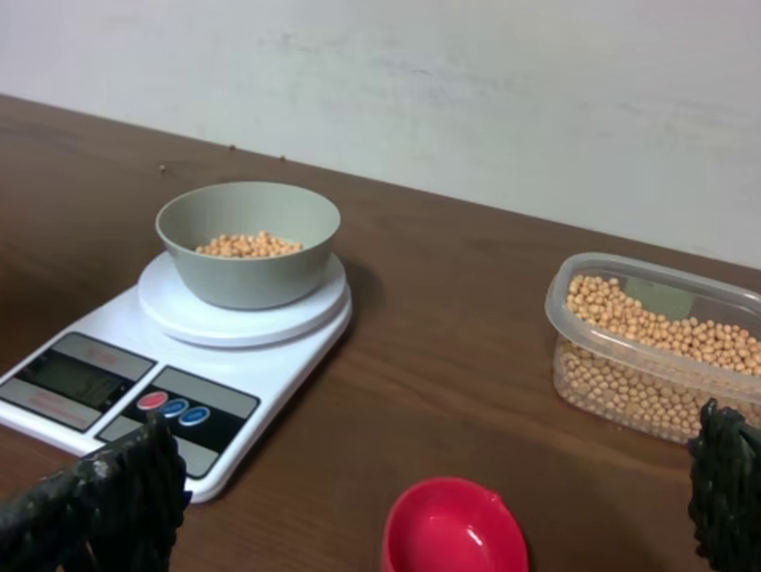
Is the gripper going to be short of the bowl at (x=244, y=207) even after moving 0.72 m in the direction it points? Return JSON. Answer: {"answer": false}
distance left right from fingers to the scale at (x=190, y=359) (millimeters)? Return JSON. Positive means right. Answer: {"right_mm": -145}
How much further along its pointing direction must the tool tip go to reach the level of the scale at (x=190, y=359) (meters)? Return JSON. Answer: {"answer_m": 0.192}
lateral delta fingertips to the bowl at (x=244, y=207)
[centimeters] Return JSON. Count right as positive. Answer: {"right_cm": -14.3}
